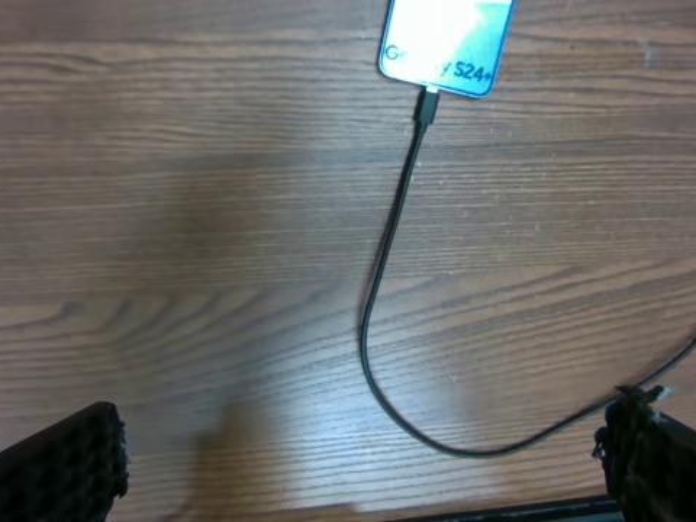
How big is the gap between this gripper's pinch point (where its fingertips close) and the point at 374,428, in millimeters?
284

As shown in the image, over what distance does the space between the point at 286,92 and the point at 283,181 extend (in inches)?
2.23

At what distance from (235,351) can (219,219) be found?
3.74 inches

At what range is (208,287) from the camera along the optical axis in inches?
12.74

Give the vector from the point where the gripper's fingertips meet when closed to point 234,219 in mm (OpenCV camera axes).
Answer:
(-75, -61, 219)

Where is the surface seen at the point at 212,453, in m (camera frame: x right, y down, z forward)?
(-0.102, 0.145, 0.354)

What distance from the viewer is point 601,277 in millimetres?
351

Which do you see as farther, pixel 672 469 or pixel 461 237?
pixel 461 237

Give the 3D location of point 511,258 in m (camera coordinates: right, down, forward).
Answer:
(0.118, -0.002, 0.340)

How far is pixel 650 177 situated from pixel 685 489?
1.065 ft

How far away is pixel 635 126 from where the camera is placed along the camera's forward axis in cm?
32.6

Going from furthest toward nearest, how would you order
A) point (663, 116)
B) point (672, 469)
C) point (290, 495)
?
point (290, 495)
point (663, 116)
point (672, 469)

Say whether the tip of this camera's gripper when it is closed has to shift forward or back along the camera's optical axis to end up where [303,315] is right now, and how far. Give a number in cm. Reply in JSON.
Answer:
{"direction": "forward", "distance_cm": 24.0}

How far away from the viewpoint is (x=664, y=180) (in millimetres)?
337

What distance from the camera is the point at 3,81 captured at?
28.2 centimetres

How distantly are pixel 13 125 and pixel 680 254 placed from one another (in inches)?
18.45

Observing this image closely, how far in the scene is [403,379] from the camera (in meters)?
0.355

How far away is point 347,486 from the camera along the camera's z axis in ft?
1.221

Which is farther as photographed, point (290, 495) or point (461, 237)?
point (290, 495)

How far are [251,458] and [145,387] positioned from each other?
0.096 metres

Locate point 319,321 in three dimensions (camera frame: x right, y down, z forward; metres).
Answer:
(-0.020, 0.043, 0.337)

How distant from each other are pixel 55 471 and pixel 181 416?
0.294m

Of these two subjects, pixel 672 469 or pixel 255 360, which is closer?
pixel 672 469

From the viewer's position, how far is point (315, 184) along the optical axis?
31.5cm

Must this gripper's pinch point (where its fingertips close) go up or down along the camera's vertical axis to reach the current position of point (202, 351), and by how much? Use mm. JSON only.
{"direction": "down", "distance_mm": 30}

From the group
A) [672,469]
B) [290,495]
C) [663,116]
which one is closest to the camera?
[672,469]

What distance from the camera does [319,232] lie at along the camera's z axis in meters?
0.322
